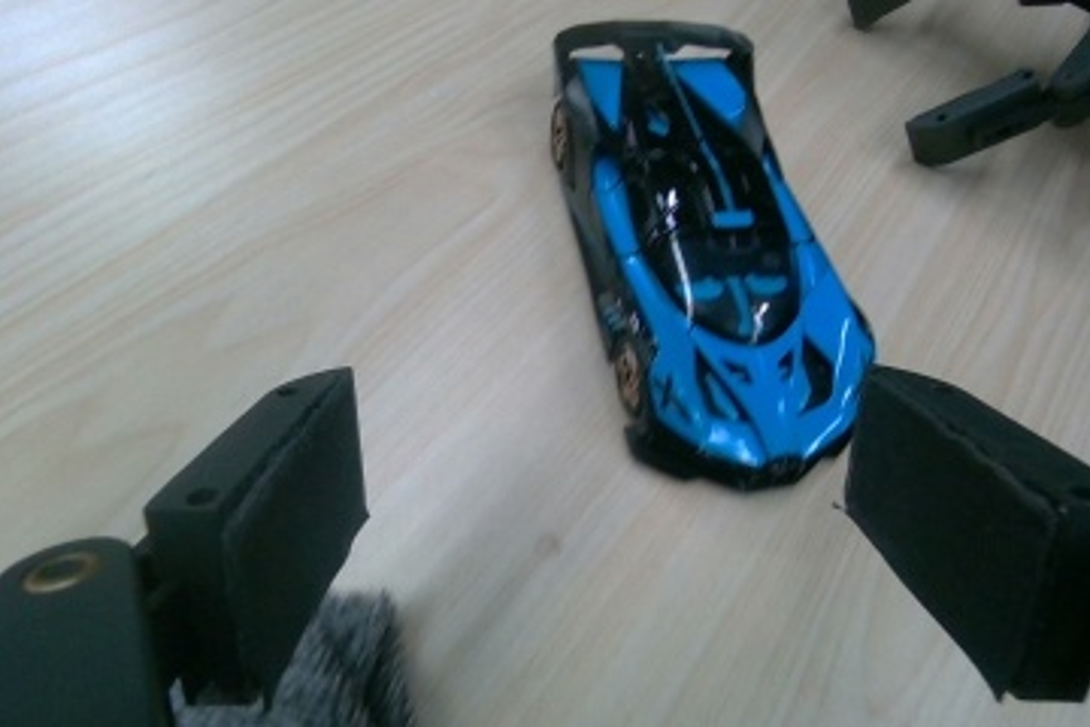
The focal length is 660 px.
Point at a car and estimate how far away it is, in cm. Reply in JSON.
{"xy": [737, 334], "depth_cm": 17.0}
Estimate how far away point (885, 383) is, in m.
0.09
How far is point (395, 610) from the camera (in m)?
0.15
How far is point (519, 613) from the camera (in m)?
0.15
